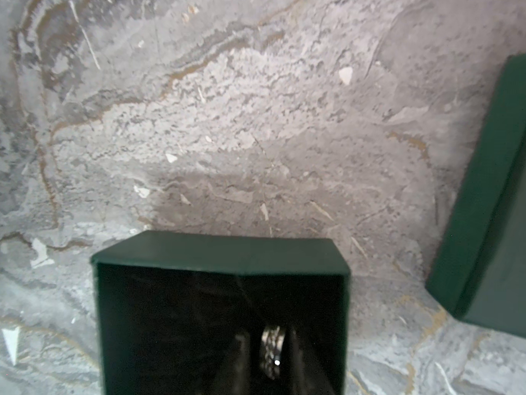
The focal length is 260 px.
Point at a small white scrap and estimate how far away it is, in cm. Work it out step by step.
Pixel: (11, 334)
Edges: (10, 329), (15, 364)
Apparent size = √((15 - 10)² + (364 - 329)²) = 35 px
Actual size ≈ 1.8 cm
Depth = focal length × actual size / apparent size = 260 × 1.8 / 35 = 13.4 cm
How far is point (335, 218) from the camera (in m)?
0.11
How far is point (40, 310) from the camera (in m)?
0.13
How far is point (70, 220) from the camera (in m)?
0.12
